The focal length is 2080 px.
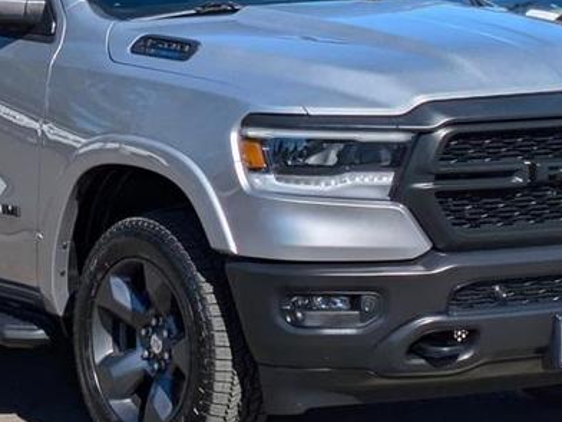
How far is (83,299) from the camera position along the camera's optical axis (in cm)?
678

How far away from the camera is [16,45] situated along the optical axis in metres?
7.03

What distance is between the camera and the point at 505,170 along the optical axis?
6.22 meters

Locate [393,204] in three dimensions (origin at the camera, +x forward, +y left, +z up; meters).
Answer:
(6.12, -0.33, 0.02)

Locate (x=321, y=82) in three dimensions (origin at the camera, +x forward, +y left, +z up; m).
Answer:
(6.23, -0.12, 0.38)

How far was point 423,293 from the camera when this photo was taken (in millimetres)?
6114

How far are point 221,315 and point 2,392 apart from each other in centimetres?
180

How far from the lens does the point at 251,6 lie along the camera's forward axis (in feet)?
23.2

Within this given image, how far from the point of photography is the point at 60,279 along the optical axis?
22.7 feet

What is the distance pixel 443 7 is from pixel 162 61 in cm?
121

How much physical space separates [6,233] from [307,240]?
137 cm

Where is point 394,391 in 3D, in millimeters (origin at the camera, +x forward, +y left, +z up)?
(6303, -341, -540)

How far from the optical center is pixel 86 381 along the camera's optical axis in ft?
22.3

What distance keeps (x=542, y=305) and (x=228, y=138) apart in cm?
107

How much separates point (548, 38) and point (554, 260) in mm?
834

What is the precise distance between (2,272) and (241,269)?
4.11 feet

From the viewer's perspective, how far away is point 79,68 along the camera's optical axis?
6.78 metres

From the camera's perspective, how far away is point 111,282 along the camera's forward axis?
6683 mm
